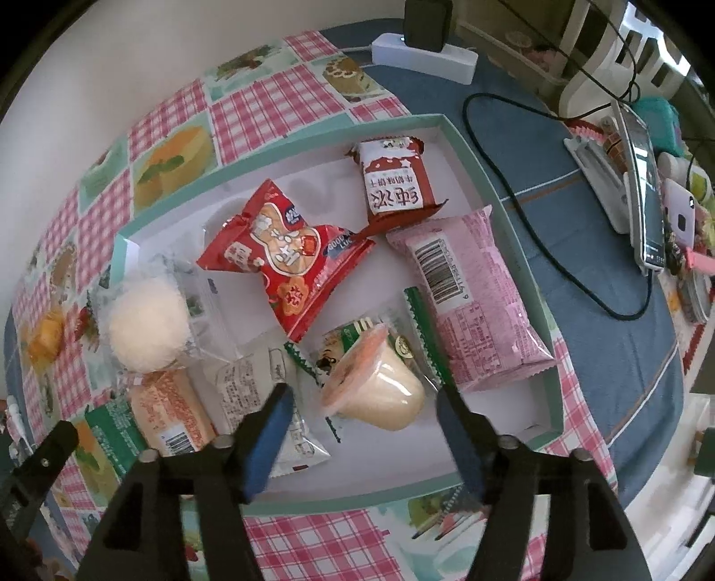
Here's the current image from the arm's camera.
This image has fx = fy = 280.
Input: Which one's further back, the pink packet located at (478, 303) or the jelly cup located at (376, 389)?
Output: The pink packet
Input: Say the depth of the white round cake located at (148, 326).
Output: 10.9cm
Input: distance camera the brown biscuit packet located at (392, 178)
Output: 14.9cm
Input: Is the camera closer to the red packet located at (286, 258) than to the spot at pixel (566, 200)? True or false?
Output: True
